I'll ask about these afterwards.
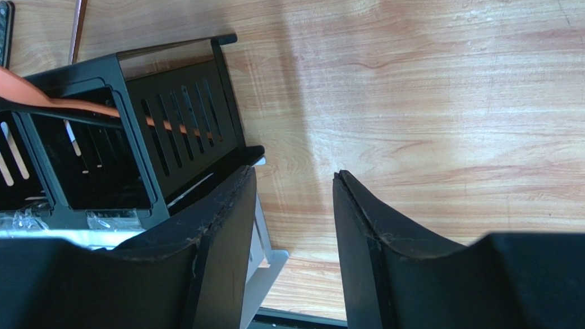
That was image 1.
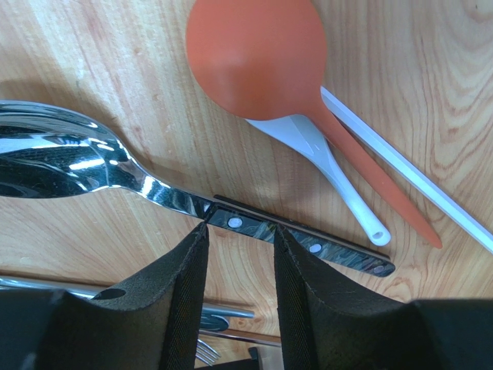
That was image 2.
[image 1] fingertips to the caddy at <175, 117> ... 123 mm
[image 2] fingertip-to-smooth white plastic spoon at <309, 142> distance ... 50 mm
